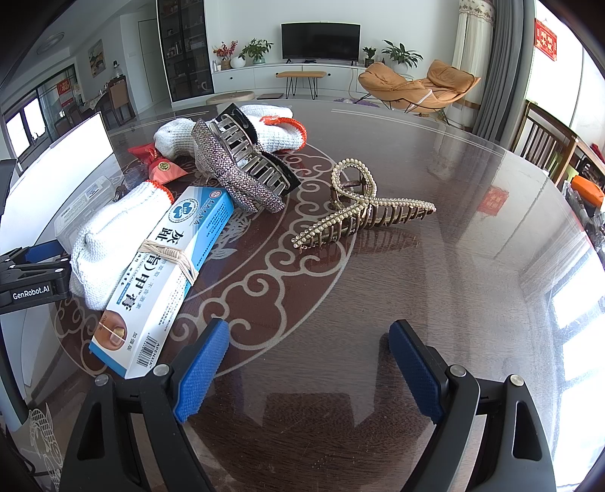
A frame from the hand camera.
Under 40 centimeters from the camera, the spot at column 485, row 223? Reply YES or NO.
YES
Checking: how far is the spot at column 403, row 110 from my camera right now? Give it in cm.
127.1 centimeters
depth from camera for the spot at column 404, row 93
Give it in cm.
113.2 centimeters
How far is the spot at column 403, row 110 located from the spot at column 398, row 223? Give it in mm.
1608 millimeters
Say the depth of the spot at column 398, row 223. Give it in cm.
17.0 centimeters
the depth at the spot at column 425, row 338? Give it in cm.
11.5 centimeters
